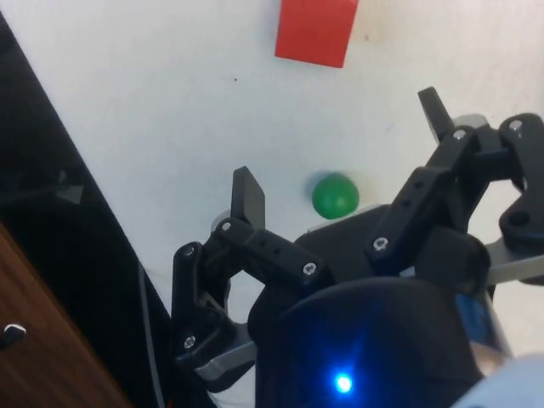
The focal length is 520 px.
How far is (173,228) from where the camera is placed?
0.579 metres

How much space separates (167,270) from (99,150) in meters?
0.182

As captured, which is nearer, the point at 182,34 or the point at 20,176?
the point at 182,34

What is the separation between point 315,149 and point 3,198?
1.508 m

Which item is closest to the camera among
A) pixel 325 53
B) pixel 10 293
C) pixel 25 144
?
pixel 325 53

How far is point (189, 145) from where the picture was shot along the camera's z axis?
1.626ft

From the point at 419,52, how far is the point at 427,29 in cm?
1.8

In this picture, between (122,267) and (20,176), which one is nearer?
(122,267)

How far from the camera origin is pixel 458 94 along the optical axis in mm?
418

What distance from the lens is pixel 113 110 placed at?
48.1 centimetres

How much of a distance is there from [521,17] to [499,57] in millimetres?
32

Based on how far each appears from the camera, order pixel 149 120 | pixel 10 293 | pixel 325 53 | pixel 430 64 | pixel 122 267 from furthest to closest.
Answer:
pixel 122 267
pixel 10 293
pixel 149 120
pixel 430 64
pixel 325 53

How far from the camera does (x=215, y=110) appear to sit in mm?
463

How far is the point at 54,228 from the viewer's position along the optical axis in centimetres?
160.7

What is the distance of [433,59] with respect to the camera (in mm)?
401

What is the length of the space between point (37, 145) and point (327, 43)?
141.5cm

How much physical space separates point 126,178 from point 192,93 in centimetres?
13.6

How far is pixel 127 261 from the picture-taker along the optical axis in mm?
1486

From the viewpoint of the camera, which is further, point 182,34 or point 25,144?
point 25,144

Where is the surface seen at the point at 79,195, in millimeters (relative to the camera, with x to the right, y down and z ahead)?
(-622, -58, 1665)

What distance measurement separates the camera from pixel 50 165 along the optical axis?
160.1 cm

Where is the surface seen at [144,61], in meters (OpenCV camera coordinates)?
(-0.110, -0.129, 0.441)

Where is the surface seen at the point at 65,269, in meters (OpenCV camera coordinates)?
(-0.592, 0.158, 1.476)
